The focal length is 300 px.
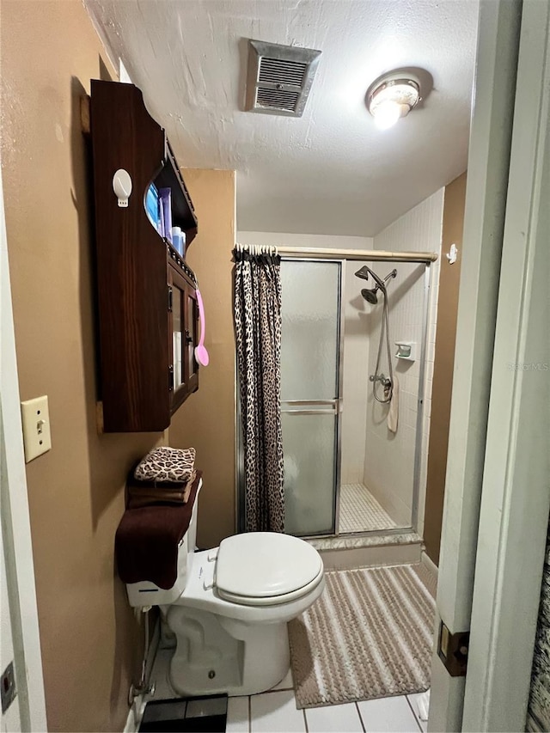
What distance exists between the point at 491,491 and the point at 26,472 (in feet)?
2.51

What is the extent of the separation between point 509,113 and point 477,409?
1.27ft

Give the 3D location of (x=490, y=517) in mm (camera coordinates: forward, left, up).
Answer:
(412, -296, -208)

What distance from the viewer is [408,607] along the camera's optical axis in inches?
63.9

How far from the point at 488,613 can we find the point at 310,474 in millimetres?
1695

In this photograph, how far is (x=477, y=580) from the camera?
0.43 m

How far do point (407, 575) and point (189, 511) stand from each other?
1567 millimetres

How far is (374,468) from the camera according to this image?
263 cm

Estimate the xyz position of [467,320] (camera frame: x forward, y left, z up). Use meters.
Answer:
(0.44, -0.28, 0.07)

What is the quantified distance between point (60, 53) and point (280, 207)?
4.98 ft

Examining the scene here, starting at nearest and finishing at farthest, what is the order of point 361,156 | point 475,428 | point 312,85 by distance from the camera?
point 475,428
point 312,85
point 361,156

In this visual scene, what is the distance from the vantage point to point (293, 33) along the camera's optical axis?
0.90m

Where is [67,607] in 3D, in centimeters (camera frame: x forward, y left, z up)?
(70, 48, -56)

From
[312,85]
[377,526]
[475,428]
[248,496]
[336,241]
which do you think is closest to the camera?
[475,428]

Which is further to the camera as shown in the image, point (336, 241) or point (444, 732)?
point (336, 241)

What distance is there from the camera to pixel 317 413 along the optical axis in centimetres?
201

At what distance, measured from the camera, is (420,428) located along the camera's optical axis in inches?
79.6

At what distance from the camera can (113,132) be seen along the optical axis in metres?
0.79

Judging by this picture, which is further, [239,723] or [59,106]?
[239,723]

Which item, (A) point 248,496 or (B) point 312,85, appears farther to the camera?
(A) point 248,496

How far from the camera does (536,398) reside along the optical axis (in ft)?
1.22

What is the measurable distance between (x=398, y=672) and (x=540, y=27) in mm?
1964

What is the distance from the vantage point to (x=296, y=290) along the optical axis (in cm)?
192
